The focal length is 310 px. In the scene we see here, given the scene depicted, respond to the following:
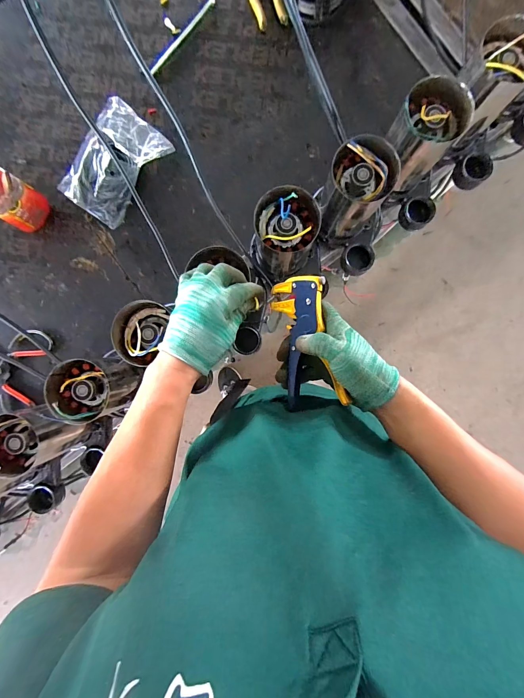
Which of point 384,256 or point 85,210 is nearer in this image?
point 85,210

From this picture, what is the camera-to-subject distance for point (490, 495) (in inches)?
12.53

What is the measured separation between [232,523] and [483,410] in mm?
1532

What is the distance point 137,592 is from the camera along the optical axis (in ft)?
0.687

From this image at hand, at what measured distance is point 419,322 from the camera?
4.442ft

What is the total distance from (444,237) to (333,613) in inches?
61.67

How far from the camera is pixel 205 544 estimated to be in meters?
0.230

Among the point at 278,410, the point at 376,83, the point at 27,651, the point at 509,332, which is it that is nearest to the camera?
the point at 27,651

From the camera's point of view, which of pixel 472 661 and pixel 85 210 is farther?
pixel 85 210

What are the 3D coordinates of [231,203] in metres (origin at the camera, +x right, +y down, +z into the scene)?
(-0.059, -0.283, 0.599)

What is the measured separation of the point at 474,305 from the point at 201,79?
1288mm

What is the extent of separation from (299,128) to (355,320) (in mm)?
961

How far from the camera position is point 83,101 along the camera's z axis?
60.2 cm

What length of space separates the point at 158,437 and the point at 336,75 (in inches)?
28.26

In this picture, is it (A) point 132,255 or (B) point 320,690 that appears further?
(A) point 132,255

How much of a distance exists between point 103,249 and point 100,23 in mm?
439

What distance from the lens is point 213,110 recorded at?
23.31 inches

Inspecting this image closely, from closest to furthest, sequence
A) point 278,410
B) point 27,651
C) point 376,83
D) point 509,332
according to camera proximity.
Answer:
point 27,651 → point 278,410 → point 376,83 → point 509,332

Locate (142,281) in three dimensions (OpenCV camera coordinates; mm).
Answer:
(-235, -131, 603)

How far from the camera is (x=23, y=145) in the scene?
0.610 meters

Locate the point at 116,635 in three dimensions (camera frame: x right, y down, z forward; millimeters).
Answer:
(-89, 175, 188)

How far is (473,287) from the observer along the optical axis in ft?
4.289

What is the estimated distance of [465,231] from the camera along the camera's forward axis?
1.388 m
